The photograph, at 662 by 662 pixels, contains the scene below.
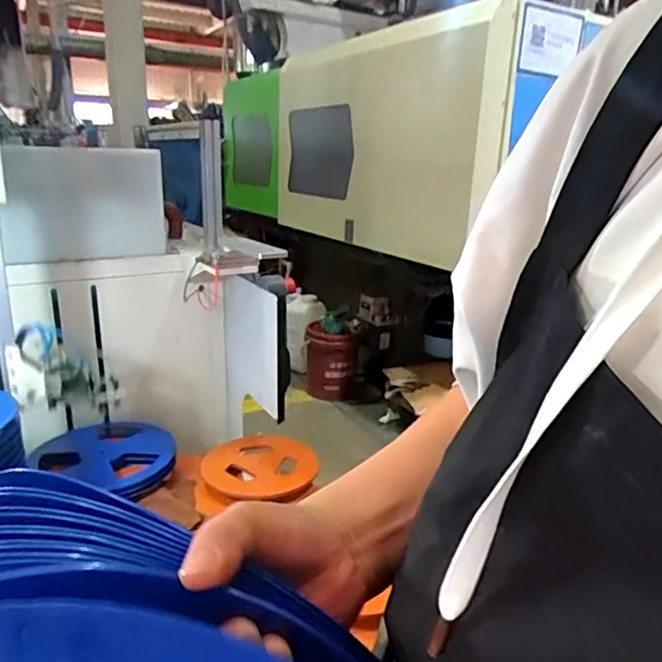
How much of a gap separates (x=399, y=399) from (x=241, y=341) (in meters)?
1.26

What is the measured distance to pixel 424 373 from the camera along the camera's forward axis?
2766mm

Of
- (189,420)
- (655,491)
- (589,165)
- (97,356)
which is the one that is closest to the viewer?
(655,491)

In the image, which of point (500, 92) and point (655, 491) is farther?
point (500, 92)

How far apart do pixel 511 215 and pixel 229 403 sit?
1.40 meters

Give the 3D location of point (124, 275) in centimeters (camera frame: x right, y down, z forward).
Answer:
(-52.1, -14.0, 142.8)

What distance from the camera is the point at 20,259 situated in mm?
1286

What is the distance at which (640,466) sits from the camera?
0.15 m

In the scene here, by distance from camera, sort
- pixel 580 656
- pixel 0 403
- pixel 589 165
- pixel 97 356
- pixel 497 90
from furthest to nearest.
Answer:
pixel 497 90
pixel 97 356
pixel 0 403
pixel 589 165
pixel 580 656

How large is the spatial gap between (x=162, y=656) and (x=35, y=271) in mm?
1312

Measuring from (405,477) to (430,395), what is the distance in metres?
2.36

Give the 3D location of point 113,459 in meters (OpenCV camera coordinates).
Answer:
(-0.488, 0.289, 1.274)

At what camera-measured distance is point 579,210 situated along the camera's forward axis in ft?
0.75

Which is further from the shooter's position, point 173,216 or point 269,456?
point 173,216

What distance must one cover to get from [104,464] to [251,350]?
0.44m

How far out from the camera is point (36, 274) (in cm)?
132.4

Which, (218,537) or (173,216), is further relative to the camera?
(173,216)

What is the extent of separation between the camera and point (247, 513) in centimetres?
25.5

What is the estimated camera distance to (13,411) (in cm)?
100.5

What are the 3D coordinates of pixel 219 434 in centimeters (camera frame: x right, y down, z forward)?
(-31.3, 29.1, 159.1)

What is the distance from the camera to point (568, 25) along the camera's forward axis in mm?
2079

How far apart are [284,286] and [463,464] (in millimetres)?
1195

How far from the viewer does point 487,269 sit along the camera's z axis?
0.886ft
